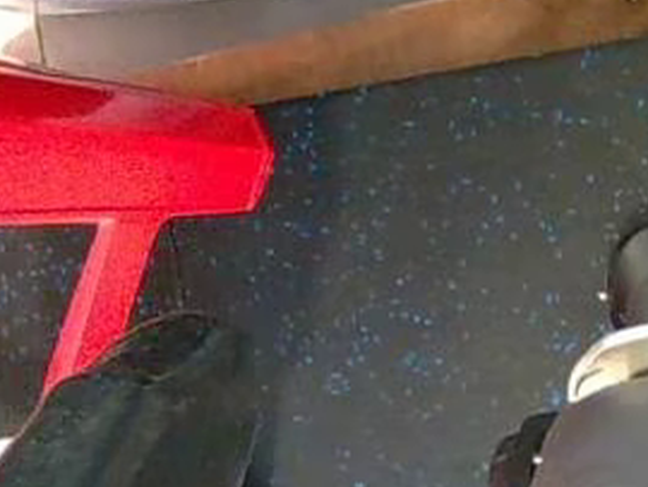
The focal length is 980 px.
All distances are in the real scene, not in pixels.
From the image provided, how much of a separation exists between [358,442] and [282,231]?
15.1 cm

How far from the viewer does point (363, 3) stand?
742mm

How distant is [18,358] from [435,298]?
0.319 meters

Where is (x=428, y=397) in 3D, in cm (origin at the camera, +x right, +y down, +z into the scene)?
(6.9, 10.2, 63.1)

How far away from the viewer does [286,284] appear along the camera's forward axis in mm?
657

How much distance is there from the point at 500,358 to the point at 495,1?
0.249 metres

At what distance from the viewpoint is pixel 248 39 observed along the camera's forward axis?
0.770m

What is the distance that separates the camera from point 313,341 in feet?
2.144

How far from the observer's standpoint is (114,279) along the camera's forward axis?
1.794 ft

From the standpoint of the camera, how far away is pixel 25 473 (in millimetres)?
66

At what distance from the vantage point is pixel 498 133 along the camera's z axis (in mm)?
605

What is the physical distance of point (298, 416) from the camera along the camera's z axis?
661 millimetres

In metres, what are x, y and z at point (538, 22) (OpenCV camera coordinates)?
(0.148, -0.150, 0.663)

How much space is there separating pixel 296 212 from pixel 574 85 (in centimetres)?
19.7

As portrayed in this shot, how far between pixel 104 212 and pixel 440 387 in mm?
243

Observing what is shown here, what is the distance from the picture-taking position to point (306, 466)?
26.08 inches

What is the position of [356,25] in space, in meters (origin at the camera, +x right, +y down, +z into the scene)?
(0.025, -0.157, 0.715)

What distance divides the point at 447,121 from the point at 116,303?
0.231 meters
